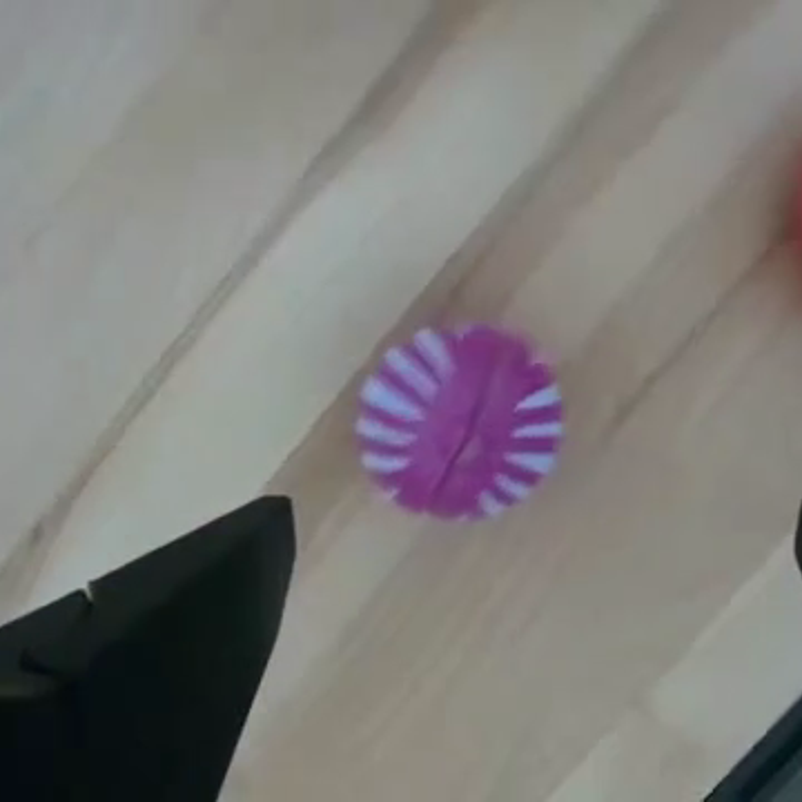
I'm wondering whether the purple-and-white striped ridged toy is less wide than 10 centimeters. Answer yes or no.
Answer: Yes
